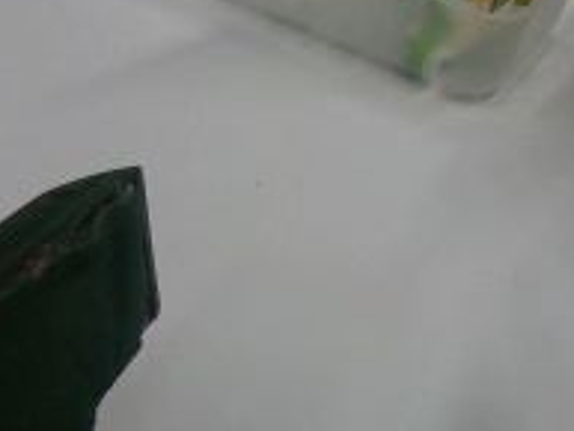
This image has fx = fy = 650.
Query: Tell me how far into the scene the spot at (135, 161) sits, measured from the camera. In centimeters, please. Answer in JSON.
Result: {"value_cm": 26.5}
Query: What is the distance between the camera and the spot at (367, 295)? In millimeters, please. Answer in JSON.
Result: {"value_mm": 223}
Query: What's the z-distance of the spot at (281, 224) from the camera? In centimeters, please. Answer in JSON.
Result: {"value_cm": 24.6}
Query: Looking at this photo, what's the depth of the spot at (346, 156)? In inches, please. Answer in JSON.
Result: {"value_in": 10.9}
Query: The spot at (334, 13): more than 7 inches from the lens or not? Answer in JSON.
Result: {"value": true}
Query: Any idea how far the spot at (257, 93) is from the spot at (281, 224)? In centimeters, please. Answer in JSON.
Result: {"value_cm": 8.6}
